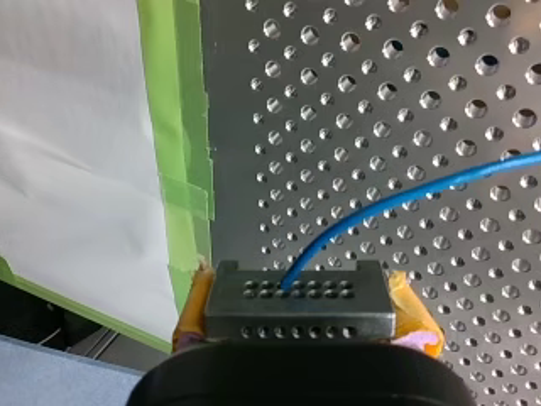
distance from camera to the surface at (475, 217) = 0.255 m
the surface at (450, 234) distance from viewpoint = 0.268 m
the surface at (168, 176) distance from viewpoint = 0.350 m
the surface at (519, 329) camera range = 0.283 m
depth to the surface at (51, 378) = 0.542 m
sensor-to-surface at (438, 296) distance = 0.297 m
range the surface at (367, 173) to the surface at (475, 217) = 0.059 m
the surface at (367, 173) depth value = 0.270 m
